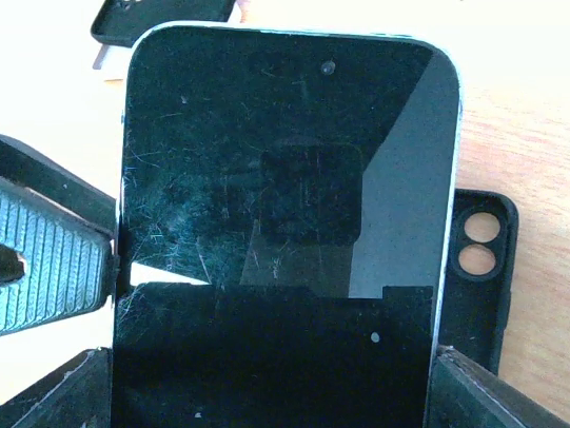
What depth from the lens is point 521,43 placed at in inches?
9.90

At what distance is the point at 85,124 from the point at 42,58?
154 millimetres

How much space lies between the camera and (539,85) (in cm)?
23.7

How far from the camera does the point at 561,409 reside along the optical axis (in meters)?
0.177

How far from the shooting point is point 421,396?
87 millimetres

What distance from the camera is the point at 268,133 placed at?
0.087 m

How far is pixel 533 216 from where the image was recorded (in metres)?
0.211

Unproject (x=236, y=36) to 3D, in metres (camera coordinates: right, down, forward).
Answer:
(-0.010, -0.037, 0.087)

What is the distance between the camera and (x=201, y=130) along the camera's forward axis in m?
0.086

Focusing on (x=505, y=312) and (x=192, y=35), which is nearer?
(x=192, y=35)

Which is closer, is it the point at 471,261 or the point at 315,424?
the point at 315,424

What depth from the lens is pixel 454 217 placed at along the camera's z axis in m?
0.221

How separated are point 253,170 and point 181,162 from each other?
0.015m

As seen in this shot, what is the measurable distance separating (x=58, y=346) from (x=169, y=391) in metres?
0.255

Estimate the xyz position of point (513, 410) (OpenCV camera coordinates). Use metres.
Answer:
(0.035, 0.030, 0.064)

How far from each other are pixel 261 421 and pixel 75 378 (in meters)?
0.039

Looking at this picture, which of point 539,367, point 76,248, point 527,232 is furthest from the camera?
point 527,232

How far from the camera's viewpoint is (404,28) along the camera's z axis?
288 millimetres

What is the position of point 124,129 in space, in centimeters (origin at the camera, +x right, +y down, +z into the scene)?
(-3.4, -1.8, 8.6)

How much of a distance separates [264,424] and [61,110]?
41.6 cm

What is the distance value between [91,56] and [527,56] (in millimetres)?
393

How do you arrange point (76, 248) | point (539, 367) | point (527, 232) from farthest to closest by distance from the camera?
point (527, 232) → point (539, 367) → point (76, 248)

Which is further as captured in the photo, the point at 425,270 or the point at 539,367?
the point at 539,367
